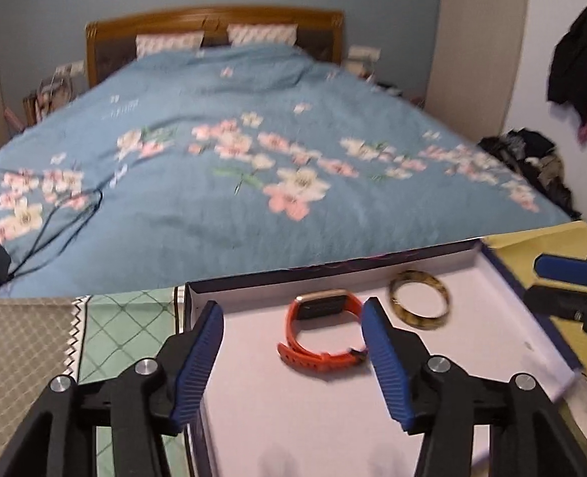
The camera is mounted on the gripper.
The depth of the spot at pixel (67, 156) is 0.684 m.
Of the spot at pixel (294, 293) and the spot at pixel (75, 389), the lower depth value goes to the spot at pixel (75, 389).
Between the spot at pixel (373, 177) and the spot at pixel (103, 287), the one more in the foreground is the spot at pixel (103, 287).
